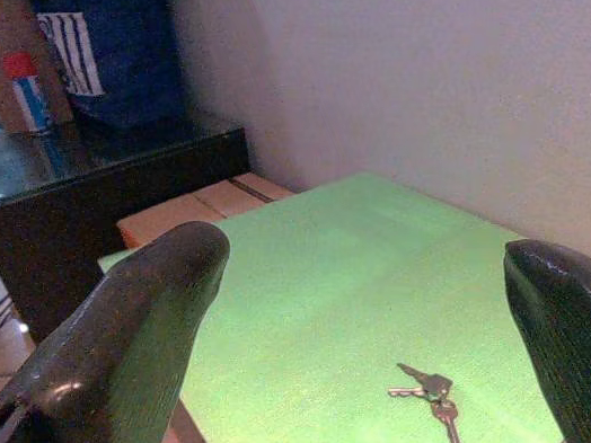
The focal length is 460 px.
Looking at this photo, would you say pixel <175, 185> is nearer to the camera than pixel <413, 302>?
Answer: No.
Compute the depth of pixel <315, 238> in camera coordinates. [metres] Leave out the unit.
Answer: 0.593
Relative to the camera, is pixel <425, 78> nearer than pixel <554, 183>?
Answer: No.
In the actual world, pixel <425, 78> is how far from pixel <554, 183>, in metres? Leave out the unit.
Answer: 0.209
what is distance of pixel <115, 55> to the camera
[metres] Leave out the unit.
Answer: 0.960
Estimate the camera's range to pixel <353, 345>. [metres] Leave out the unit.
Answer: 0.433
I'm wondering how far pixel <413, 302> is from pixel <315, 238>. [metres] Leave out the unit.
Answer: 0.165
